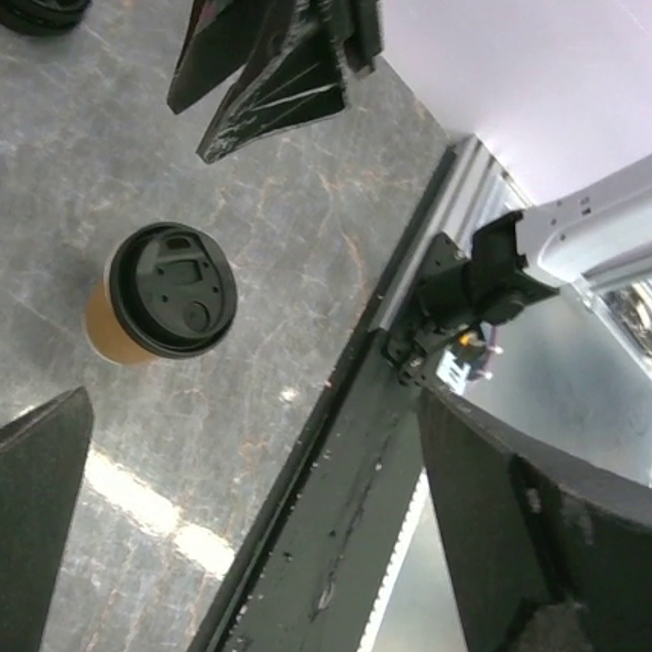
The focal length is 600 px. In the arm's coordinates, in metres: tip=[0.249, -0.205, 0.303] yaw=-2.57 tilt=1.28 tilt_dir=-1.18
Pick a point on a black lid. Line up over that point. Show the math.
Black lid: pixel (170, 277)
Where the gripper would land: (23, 489)
Error right in the picture ≈ 0.050 m
Error up in the picture ≈ 0.119 m
Picture right, in the arm's axes = (cos(yaw), sin(yaw)) = (cos(-2.57), sin(-2.57)) = (-0.841, -0.541)
Picture up, in the arm's axes = (-sin(yaw), cos(yaw)) = (0.541, -0.841)
Move = error right × picture right + error up × picture up = 0.050 × (-0.841, -0.541) + 0.119 × (0.541, -0.841) = (0.022, -0.127) m
Target = tip + move = (0.249, -0.205) + (0.022, -0.127) = (0.271, -0.332) m
Length of the move = √(0.022² + (-0.127)²) = 0.129 m
Lined up to begin with (within 0.02 m)? 0.129 ≥ 0.02, so no
